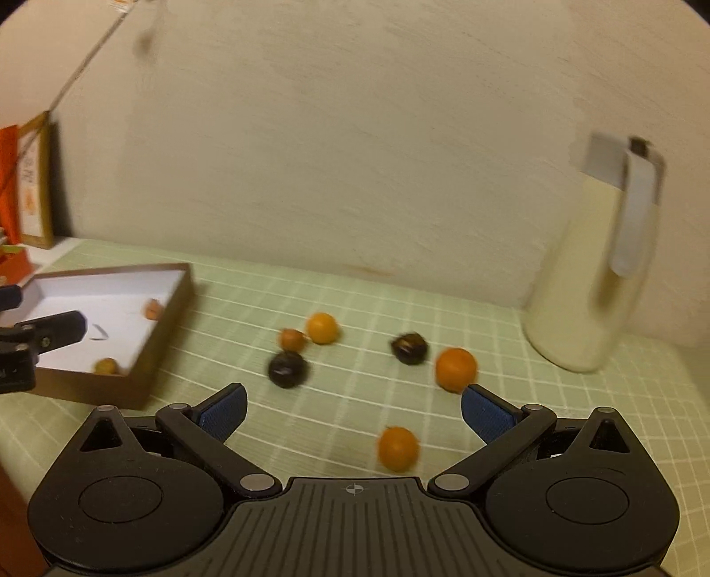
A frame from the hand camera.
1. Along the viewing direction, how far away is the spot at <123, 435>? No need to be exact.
About 0.06 meters from the camera.
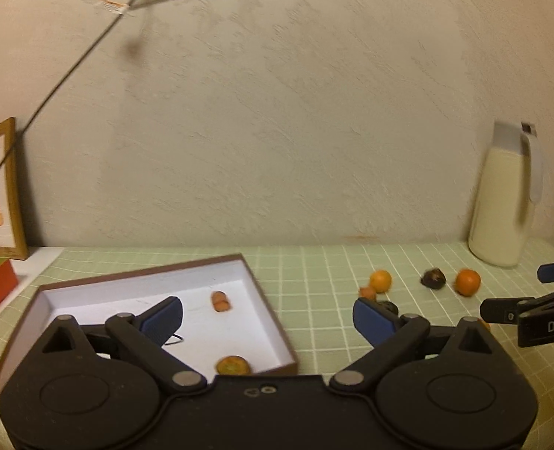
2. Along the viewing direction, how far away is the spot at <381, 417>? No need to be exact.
About 0.05 meters from the camera.
